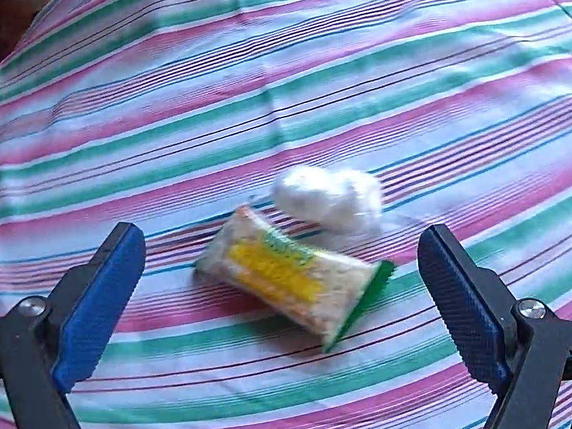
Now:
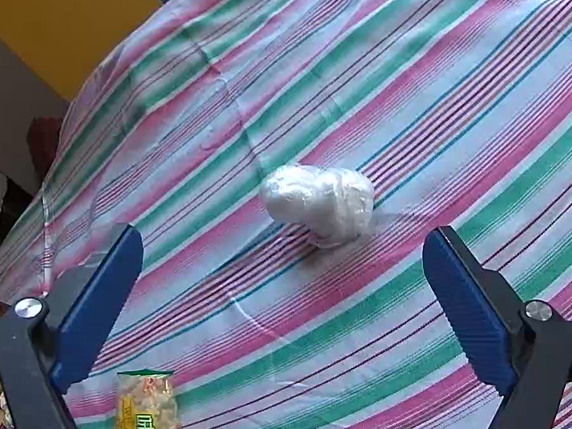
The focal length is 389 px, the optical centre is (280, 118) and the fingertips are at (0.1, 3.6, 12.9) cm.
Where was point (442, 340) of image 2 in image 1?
[439, 339]
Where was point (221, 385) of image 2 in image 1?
[190, 341]
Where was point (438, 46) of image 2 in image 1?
[475, 90]
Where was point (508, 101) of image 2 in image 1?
[525, 159]
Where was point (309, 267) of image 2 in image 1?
[312, 245]
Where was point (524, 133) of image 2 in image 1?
[532, 189]
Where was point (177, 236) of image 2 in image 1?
[165, 170]
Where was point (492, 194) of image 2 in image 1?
[499, 228]
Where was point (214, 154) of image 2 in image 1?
[227, 100]
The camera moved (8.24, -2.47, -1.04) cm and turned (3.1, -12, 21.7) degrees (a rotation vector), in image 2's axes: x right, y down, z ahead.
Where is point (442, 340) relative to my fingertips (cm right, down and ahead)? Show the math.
Match in image 1: (439, 339)
Lens distortion: too large to triangulate
Depth: about 15.7 cm
Right of the camera: about 8.0 cm
Down from the camera: about 11.0 cm
Offset = (right, down, depth) - fingertips = (8.0, 11.0, 15.7) - (0.1, 3.6, 12.9) = (7.9, 7.4, 2.8) cm
Would the fingertips close on that exact spot? no
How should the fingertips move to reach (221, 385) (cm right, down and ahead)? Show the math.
Match in image 1: (190, 341)
Lens distortion: too large to triangulate
Depth: about 20.9 cm
Right of the camera: about -3.9 cm
Down from the camera: about 17.5 cm
Offset = (right, down, depth) - fingertips = (-3.9, 17.5, 20.9) - (0.1, 3.6, 12.9) = (-4.0, 13.9, 8.0) cm
Would the fingertips close on that exact spot? no
